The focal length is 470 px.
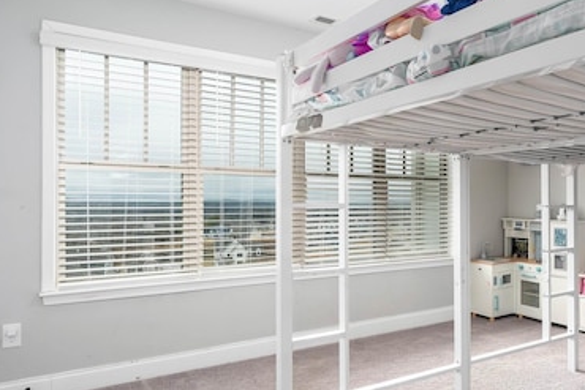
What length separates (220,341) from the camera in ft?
10.9

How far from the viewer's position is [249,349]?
133 inches

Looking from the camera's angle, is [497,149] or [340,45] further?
[497,149]

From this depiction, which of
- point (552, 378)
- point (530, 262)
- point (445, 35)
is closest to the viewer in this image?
point (445, 35)

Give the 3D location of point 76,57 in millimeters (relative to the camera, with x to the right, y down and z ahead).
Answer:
(-1245, -809, 3001)

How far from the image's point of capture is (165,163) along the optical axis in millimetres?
3210

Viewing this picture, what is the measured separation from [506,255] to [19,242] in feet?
13.4

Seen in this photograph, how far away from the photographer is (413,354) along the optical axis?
328cm

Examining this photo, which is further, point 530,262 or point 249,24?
point 530,262

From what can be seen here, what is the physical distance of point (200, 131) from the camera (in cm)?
331

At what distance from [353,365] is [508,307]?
1.96 meters

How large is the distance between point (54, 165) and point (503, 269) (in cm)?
362

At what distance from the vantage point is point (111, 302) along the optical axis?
119 inches

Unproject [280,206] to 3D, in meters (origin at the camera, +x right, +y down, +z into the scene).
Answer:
(-0.04, 0.05, 1.96)

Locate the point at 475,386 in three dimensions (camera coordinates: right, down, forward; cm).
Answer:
(109, 114, 266)

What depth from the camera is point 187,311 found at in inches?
127

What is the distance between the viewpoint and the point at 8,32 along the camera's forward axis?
2828mm

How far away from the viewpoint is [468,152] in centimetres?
244

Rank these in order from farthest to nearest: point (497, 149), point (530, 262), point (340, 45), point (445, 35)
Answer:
1. point (530, 262)
2. point (497, 149)
3. point (340, 45)
4. point (445, 35)

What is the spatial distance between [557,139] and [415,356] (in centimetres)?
194

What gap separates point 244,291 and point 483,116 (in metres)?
2.37

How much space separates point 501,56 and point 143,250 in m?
2.66
